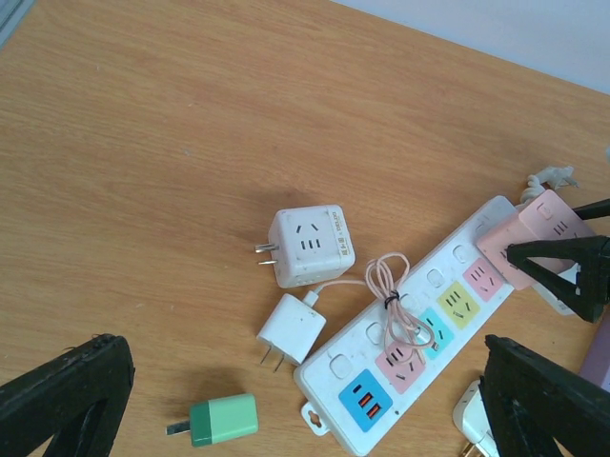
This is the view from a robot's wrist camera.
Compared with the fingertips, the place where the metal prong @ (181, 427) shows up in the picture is lower.
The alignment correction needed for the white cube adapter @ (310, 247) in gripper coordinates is 0.3cm right and 7.4cm down.
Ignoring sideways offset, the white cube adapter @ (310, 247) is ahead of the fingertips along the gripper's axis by 19.1cm.
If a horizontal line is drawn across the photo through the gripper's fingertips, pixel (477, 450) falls below it.
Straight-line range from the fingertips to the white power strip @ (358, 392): 22.2cm.
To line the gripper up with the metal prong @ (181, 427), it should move 8.5cm left and 16.3cm down.
